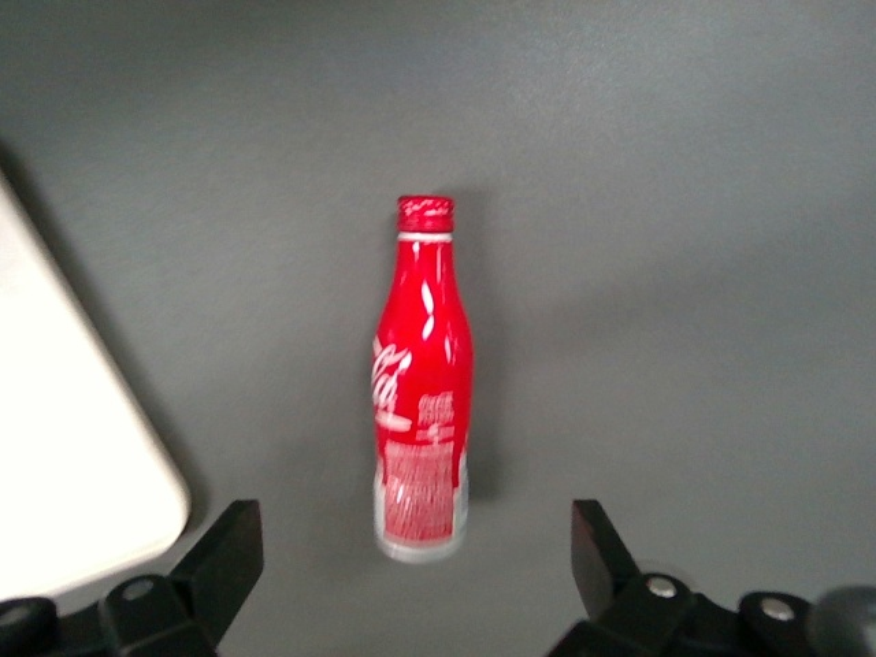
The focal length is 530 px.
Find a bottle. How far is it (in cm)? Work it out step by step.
Location: (424, 355)
Edges: (414, 561), (429, 196)
Apparent span = sqrt((429 - 414)**2 + (561 - 196)**2) = 365 px
Physical span ~ 17.9 cm
Depth = focal length * physical span / apparent span = 530 * 17.9 / 365 = 26.0 cm
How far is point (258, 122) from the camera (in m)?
0.266
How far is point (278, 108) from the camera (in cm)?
26.5
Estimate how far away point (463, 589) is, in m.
0.323
